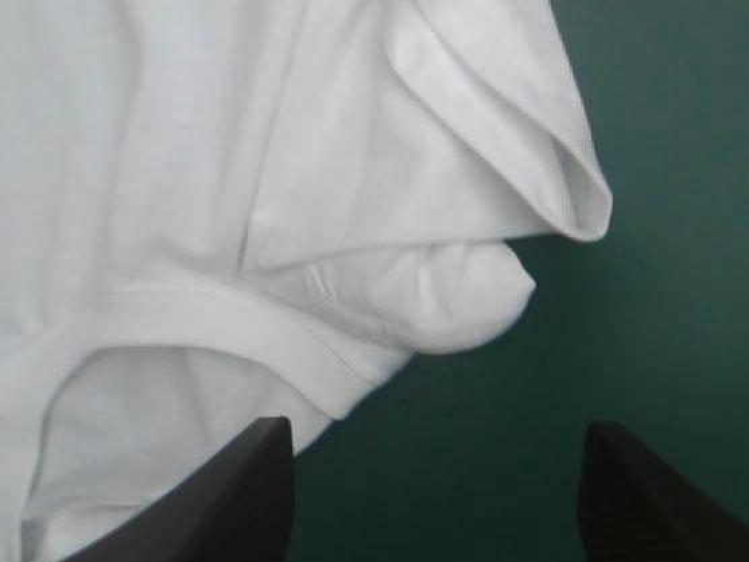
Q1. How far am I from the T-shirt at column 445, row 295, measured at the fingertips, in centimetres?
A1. 11.8 centimetres.

